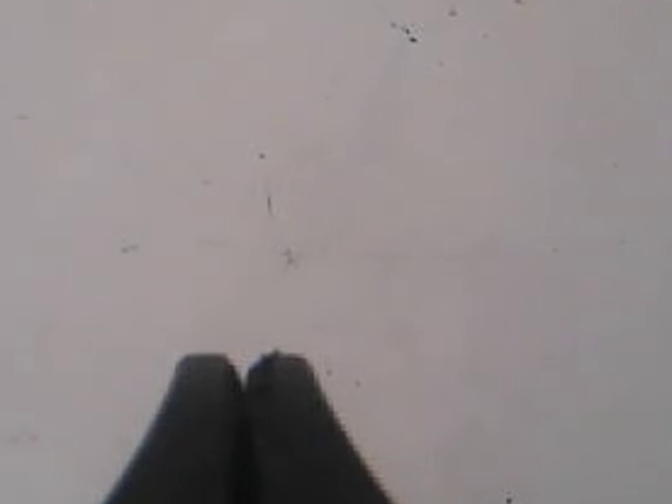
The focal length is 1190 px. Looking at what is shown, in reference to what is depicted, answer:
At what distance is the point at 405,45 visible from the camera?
0.33m

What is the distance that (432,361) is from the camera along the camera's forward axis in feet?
0.89

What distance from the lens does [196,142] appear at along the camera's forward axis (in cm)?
29.4

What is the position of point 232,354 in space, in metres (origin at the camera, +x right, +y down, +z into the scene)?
(-0.023, 0.022, 0.264)

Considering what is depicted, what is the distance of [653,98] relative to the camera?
12.94 inches

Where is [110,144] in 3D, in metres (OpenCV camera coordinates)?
(-0.055, -0.026, 0.289)

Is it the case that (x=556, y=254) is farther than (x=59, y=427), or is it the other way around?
(x=556, y=254)

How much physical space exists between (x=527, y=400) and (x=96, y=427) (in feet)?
0.31

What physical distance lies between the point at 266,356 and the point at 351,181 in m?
0.06

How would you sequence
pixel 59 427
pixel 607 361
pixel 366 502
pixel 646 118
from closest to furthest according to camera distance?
pixel 366 502 < pixel 59 427 < pixel 607 361 < pixel 646 118

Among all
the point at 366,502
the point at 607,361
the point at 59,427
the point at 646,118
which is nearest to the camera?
the point at 366,502

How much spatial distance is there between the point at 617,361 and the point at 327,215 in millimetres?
73

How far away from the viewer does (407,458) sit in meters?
0.26

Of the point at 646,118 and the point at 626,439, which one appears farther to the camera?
the point at 646,118

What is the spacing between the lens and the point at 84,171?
283mm

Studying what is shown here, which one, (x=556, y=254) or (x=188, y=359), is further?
(x=556, y=254)

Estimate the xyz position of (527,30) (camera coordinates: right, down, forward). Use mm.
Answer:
(53, -62, 336)

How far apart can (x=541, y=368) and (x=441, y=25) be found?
0.10m

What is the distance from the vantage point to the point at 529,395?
27.1cm

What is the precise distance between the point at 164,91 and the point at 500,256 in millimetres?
93

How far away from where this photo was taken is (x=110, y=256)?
27.1 cm

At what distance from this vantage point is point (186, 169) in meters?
0.29

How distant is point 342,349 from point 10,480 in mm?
76
